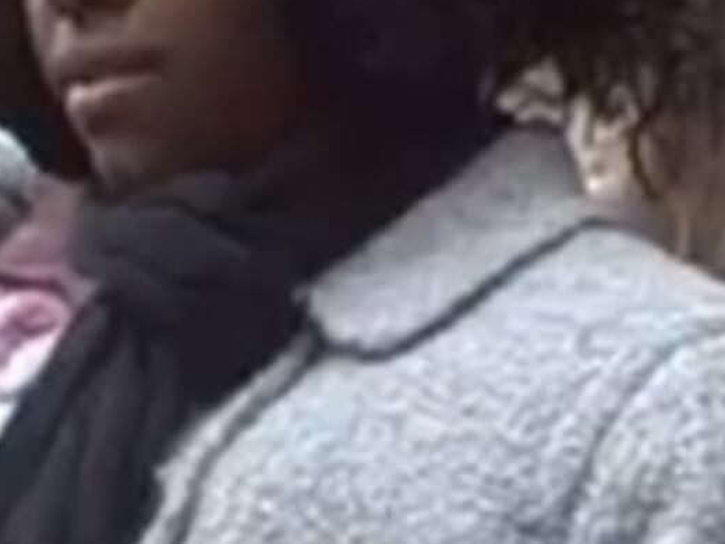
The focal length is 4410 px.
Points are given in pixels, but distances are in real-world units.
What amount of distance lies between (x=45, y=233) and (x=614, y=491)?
0.47m

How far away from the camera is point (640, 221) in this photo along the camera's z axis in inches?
105

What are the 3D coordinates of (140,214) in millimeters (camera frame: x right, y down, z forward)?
(-104, -27, 2068)

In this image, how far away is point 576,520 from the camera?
1.95 metres

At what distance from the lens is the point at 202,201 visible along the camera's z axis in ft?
6.76

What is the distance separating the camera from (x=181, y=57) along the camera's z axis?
2084 mm

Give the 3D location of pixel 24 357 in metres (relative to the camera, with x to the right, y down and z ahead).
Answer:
(-0.17, 0.04, 2.27)

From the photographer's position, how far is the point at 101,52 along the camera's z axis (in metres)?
2.09

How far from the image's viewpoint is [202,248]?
2.04 meters

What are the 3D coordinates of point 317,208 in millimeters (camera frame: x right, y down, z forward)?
(-21, -30, 2076)

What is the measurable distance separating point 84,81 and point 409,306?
0.66 feet

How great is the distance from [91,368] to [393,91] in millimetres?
195

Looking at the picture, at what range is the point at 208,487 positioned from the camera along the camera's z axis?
2012mm

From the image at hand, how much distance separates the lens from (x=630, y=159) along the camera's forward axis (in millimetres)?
2643

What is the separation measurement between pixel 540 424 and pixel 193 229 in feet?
0.63

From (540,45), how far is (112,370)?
280 millimetres

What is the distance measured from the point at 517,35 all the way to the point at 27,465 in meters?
0.32

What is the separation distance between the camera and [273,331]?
2060 mm
